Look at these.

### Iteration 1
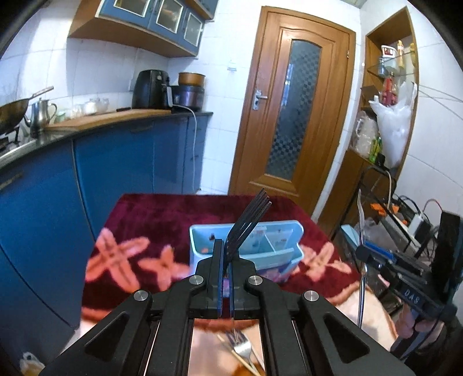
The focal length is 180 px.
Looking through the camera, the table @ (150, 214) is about 42.3 cm away.
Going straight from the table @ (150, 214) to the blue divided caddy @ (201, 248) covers 21.6 cm.
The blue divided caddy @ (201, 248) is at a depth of 27.6 cm.

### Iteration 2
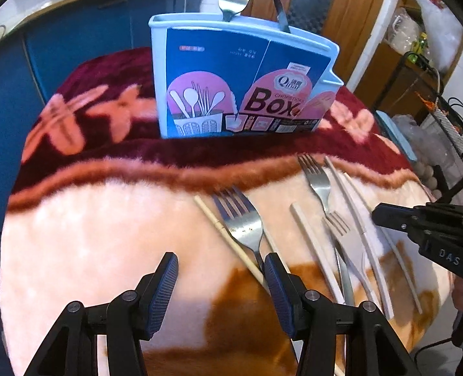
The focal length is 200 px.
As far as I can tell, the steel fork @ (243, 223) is 13.2 cm from the camera.

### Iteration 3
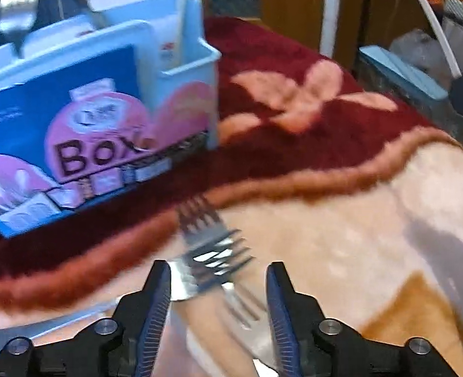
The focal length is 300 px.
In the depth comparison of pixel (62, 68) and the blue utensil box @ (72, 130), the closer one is pixel (62, 68).
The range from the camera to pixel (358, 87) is 33.5 cm.
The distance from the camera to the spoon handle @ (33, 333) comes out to 12.5 cm.

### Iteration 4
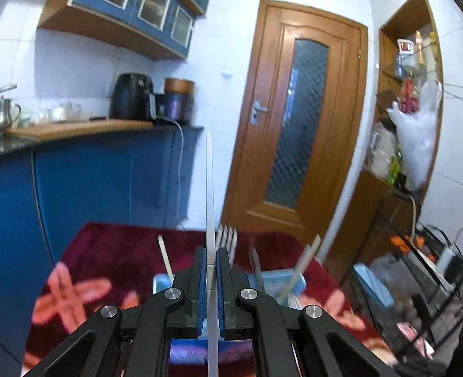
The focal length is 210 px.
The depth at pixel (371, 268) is 56.0 cm.

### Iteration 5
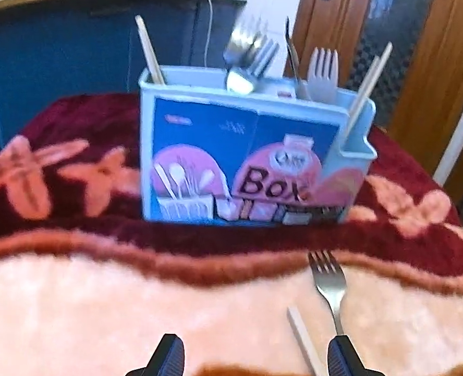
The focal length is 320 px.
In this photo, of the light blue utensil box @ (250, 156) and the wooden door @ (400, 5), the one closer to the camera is the light blue utensil box.

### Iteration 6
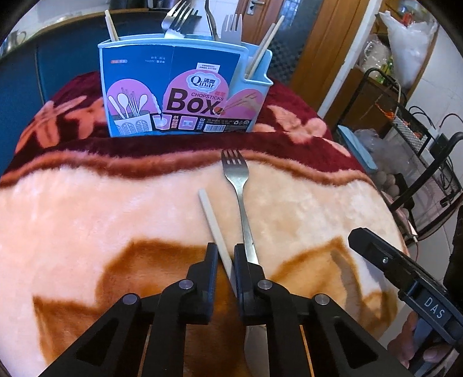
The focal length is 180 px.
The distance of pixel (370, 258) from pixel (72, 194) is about 25.7 cm.
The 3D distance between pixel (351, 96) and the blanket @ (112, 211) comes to 130.8 cm.
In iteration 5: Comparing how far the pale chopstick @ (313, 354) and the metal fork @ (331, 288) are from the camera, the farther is the metal fork.
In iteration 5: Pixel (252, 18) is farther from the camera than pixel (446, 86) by 24.0 cm.
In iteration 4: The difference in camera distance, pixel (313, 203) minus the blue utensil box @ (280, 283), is 122.2 cm.
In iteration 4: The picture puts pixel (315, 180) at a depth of 144.2 cm.
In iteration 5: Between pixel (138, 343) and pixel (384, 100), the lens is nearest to pixel (138, 343).
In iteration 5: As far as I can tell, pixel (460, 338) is 18.3 cm from the camera.
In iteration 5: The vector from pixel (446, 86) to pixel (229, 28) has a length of 104.1 cm.
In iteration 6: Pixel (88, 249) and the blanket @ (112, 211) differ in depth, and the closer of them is pixel (88, 249).
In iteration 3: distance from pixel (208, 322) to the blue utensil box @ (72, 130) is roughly 12.0 cm
